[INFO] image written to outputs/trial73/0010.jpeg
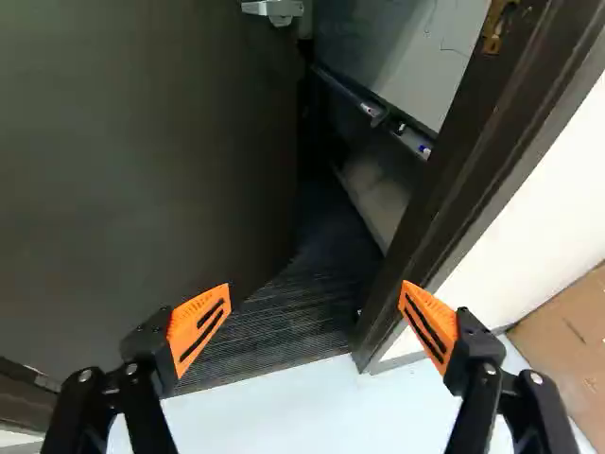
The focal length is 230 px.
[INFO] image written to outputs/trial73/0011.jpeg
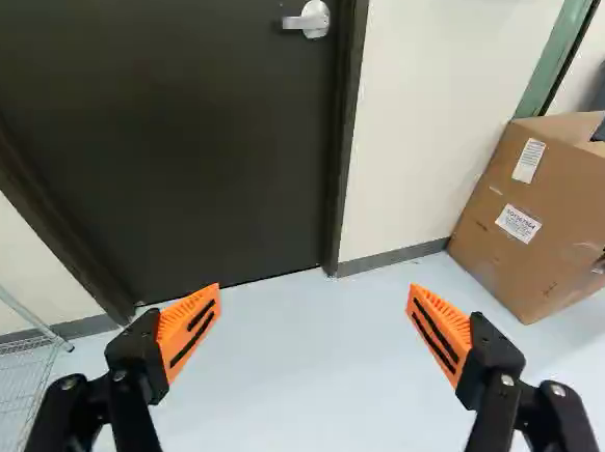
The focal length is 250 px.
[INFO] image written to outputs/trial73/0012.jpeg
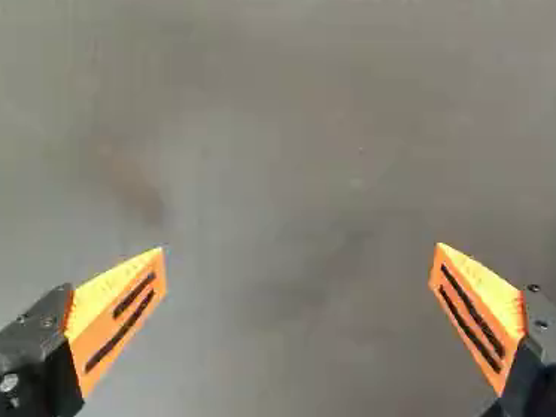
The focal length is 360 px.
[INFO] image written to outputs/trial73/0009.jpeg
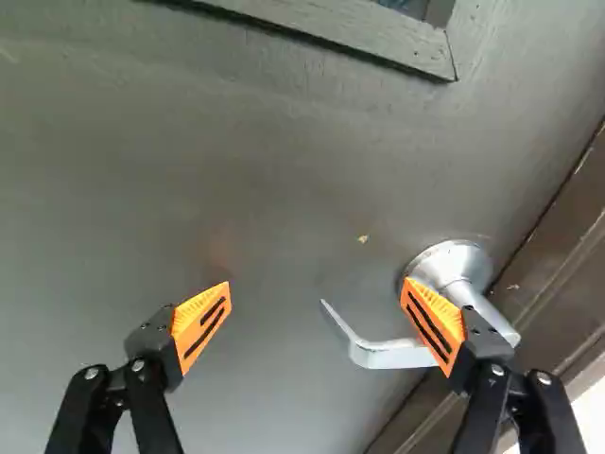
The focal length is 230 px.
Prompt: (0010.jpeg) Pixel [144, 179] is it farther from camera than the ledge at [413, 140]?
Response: No

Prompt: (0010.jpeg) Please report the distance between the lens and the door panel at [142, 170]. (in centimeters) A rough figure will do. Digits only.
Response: 45

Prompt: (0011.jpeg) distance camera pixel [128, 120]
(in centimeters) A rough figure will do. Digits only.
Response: 70

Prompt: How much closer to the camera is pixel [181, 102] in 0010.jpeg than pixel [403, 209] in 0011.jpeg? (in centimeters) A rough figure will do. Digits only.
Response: 63

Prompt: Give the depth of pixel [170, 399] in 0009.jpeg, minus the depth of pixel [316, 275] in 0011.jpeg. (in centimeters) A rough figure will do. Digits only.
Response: -95

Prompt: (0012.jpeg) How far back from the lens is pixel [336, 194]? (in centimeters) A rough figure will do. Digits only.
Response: 18

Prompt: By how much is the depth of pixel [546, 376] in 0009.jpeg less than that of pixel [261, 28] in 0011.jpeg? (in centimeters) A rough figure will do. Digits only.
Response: 55

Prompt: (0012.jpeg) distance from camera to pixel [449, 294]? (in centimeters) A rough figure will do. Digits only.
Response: 17

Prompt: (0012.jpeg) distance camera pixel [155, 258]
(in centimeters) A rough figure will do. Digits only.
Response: 17

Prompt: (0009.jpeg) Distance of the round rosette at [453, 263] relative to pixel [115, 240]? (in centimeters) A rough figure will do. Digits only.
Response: 26

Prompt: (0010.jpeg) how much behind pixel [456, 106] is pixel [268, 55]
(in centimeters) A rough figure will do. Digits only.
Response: 23

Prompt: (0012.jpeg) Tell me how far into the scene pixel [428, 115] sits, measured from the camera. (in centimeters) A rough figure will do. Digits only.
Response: 17

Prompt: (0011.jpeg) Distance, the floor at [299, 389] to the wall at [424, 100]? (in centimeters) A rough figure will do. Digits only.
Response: 102

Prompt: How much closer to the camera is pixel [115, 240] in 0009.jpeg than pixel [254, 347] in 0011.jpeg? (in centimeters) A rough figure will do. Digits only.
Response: 76

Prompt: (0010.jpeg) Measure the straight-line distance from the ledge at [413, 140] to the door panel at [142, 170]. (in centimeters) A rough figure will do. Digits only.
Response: 85

